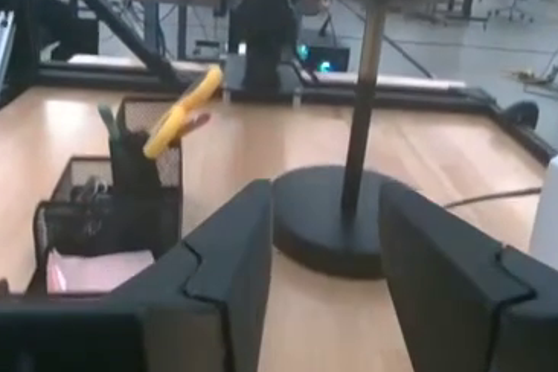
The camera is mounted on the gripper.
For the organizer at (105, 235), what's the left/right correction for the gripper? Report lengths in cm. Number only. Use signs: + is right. -13.8
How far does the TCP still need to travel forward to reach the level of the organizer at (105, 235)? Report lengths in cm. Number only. 21.3
